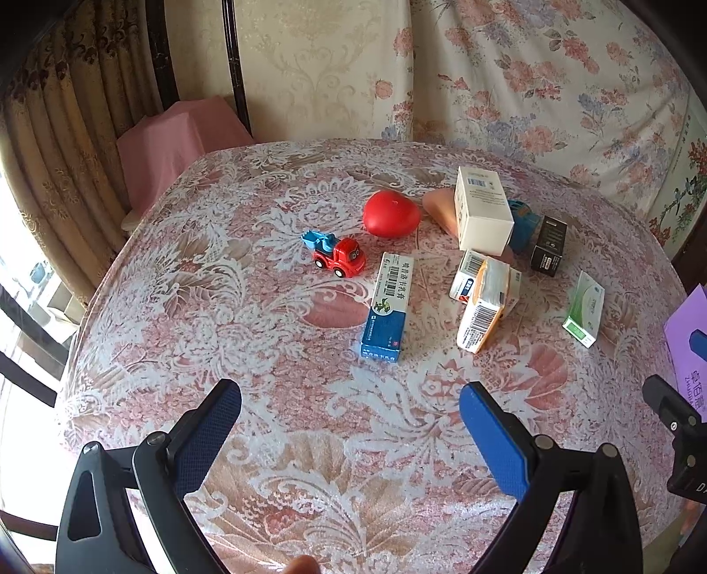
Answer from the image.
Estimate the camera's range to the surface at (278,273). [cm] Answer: 29.6
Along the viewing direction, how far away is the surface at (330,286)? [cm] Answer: 28.5
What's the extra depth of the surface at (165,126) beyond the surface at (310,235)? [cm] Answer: 22.2
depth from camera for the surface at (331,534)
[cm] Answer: 14.9
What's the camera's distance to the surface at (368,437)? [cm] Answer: 19.5
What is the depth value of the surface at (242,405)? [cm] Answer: 21.3
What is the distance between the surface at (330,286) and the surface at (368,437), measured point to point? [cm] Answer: 15.6
